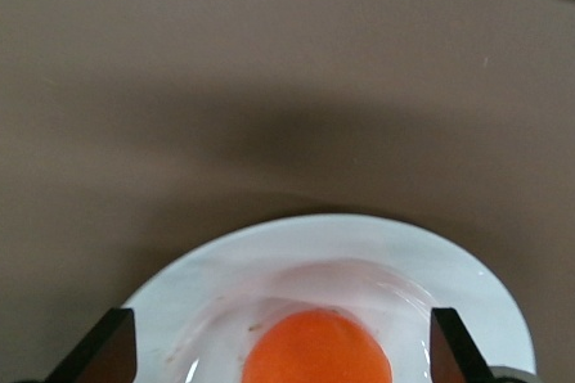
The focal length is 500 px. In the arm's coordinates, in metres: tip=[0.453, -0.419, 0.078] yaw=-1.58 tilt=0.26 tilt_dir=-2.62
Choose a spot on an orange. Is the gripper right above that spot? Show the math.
Orange: at (315, 374)
Spot straight below the gripper: (273, 227)
Offset right in the image ≈ 0.014 m
Offset up in the image ≈ -0.059 m
Image right, in the arm's axes = (cos(yaw), sin(yaw)) = (cos(-1.58), sin(-1.58)) = (-0.009, -1.000)
Image up, in the arm's axes = (-sin(yaw), cos(yaw)) = (1.000, -0.009)
Move = offset right · image right + offset up · image up = 0.014 · (-0.009, -1.000) + (-0.059) · (1.000, -0.009) = (-0.059, -0.013) m
New position = tip + move = (0.453, -0.419) + (-0.059, -0.013) = (0.394, -0.432) m
Distance to move = √((-0.059)² + (-0.013)²) = 0.060 m
Lined up (within 0.02 m)? 0.060 ≥ 0.02, so no
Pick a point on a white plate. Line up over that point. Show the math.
White plate: at (383, 271)
Spot straight below the gripper: (273, 227)
Offset right in the image ≈ 0.053 m
Offset up in the image ≈ -0.033 m
Image right, in the arm's axes = (cos(yaw), sin(yaw)) = (cos(-1.58), sin(-1.58)) = (-0.009, -1.000)
Image up, in the arm's axes = (-sin(yaw), cos(yaw)) = (1.000, -0.009)
Move = offset right · image right + offset up · image up = 0.053 · (-0.009, -1.000) + (-0.033) · (1.000, -0.009) = (-0.033, -0.053) m
New position = tip + move = (0.453, -0.419) + (-0.033, -0.053) = (0.420, -0.472) m
Distance to move = √((-0.033)² + (-0.053)²) = 0.062 m
Lined up already (within 0.02 m)? 0.062 ≥ 0.02, so no
